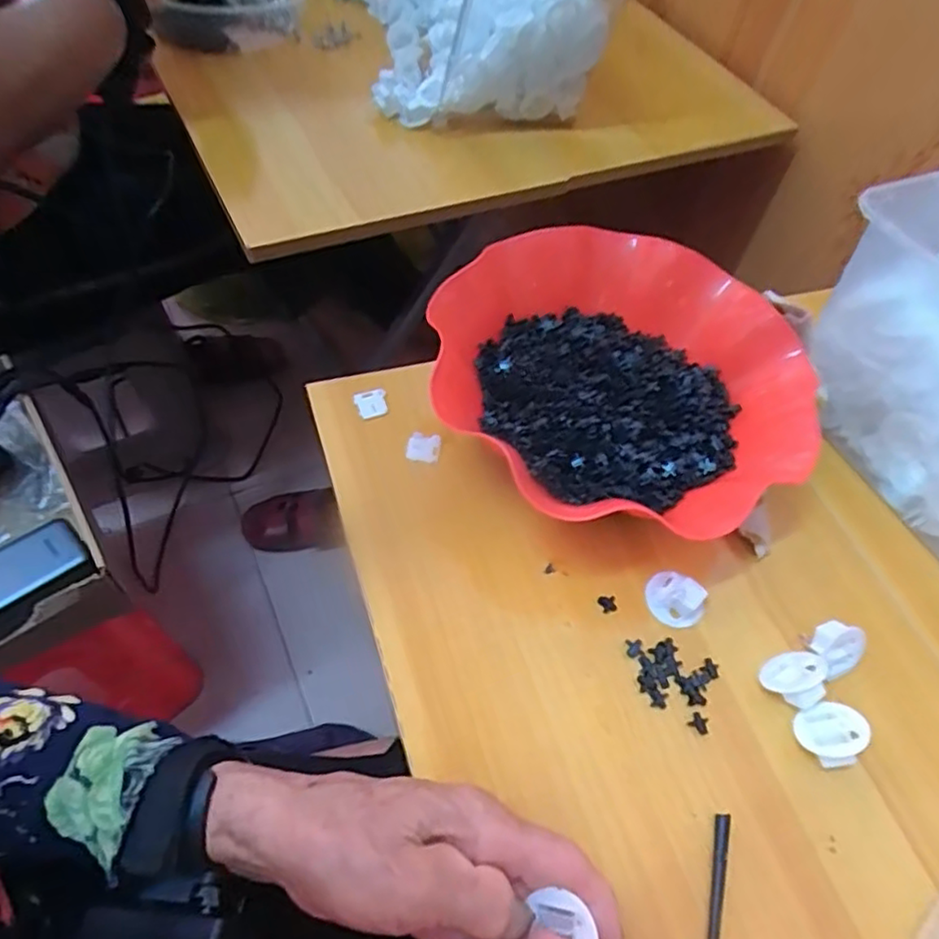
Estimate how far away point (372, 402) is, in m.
0.420
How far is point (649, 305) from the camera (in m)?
0.369
